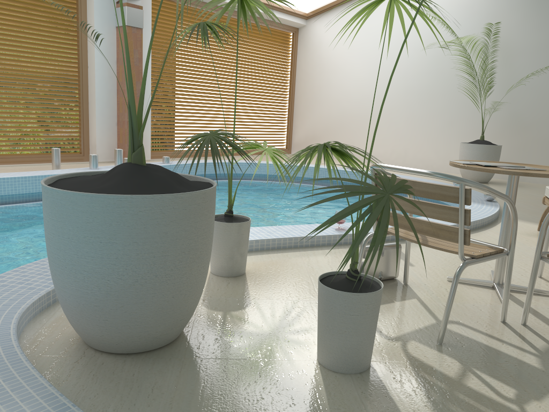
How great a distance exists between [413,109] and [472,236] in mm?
6166

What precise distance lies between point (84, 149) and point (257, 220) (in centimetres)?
398

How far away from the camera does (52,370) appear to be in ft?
5.54

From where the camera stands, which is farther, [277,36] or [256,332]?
[277,36]

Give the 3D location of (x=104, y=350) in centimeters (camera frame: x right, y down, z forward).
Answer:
(-65, 55, 181)

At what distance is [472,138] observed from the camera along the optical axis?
29.6ft

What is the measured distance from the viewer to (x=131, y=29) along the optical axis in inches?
298

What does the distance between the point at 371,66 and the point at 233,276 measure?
28.1 feet

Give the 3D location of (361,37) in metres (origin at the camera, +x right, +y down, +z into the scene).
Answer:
(1.89, -3.66, 10.32)

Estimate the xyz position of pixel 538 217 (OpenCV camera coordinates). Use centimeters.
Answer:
(285, 12, 515)

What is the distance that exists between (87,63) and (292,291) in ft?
21.5

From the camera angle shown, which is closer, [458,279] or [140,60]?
[458,279]

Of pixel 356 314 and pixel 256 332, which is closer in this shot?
pixel 356 314

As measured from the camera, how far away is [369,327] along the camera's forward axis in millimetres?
1745

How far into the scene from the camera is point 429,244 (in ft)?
7.57

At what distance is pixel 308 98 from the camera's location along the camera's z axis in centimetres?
1143

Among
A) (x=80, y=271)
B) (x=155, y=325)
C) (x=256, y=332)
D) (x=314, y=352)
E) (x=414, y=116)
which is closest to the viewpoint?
(x=80, y=271)

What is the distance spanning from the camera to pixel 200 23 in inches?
96.2

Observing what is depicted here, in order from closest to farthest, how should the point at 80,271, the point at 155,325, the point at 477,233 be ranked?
1. the point at 80,271
2. the point at 155,325
3. the point at 477,233

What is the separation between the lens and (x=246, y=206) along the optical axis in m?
6.23

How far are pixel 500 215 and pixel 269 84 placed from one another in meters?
7.35

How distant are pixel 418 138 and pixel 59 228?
900 cm

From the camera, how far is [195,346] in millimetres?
1914
